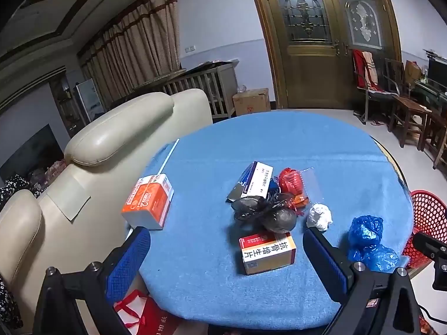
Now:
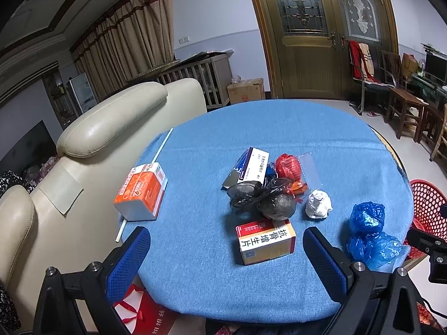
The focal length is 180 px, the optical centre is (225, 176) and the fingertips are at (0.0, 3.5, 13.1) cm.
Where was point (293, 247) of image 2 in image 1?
[294, 258]
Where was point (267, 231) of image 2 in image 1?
[269, 243]
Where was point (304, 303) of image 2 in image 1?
[303, 311]
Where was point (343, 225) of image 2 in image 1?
[342, 237]
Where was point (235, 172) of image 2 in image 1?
[240, 186]
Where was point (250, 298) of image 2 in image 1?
[251, 305]
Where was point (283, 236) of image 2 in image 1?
[284, 248]
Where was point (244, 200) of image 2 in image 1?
[247, 213]
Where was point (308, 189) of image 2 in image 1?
[309, 203]
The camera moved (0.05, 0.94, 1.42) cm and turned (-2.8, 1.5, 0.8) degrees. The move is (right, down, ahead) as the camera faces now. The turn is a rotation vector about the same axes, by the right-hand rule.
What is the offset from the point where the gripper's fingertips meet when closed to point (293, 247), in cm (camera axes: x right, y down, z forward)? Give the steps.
Match in image 1: (294, 258)
Lens distortion: too large to triangulate
Estimated depth ≈ 23.7 cm
Right of the camera ≈ 10.1 cm
Down from the camera ≈ 10.5 cm
Offset = (right, down, depth) − fingertips = (10.1, 10.5, 23.7) − (0.0, 3.5, 13.1) = (10.1, 7.0, 10.6) cm
Between the fingers? no
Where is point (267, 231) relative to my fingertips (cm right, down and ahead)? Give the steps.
Match in image 1: (269, 243)
Lens distortion: small
With the camera's turn undone = (269, 243) rotated by (2.8, -1.5, -0.8) degrees = (264, 232)
Disparity in x = 264 − 267 = -3 px, too small to triangulate
Estimated depth ≈ 23.4 cm
Right of the camera ≈ 5.8 cm
Down from the camera ≈ 7.6 cm
Offset = (right, down, depth) − fingertips = (5.8, 7.6, 23.4) − (0.0, 3.5, 13.1) = (5.8, 4.1, 10.3) cm
Between the fingers? no
